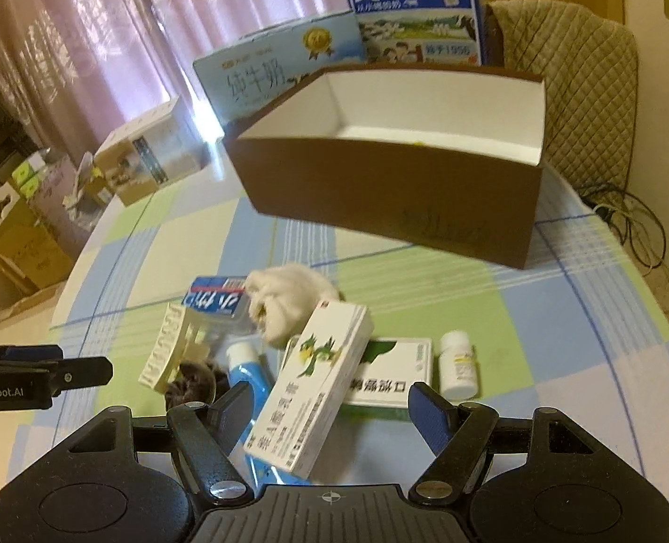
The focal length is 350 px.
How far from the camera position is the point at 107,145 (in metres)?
0.538

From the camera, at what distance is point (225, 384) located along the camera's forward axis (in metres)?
0.281

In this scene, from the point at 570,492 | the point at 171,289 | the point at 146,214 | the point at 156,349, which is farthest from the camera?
the point at 146,214

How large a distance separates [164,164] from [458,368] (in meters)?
0.602

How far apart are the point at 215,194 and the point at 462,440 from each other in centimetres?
54.1

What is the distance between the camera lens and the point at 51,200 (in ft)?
3.093

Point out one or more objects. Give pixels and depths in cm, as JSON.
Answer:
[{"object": "flat medicine box", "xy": [389, 374], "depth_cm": 23.8}, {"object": "white-green ointment carton", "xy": [312, 393], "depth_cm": 21.3}, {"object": "quilted chair", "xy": [586, 96], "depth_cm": 57.0}, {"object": "small white bottle", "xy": [457, 364], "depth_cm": 23.3}]

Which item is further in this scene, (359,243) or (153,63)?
(153,63)

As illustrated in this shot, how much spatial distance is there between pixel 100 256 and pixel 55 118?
1468 millimetres

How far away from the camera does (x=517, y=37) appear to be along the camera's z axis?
19.67 inches

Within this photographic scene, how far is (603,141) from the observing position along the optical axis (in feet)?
2.067

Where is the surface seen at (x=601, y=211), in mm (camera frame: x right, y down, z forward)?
(680, -173, 701)

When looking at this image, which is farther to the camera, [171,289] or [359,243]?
[171,289]

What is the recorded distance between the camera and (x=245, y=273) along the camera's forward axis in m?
0.393

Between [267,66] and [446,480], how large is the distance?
59.8cm

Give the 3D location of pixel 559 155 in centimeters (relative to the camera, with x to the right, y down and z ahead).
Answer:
(52.5, -28.5, 67.3)

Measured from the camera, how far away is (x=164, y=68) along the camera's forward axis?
47.86 inches

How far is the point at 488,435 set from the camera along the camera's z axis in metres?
0.073
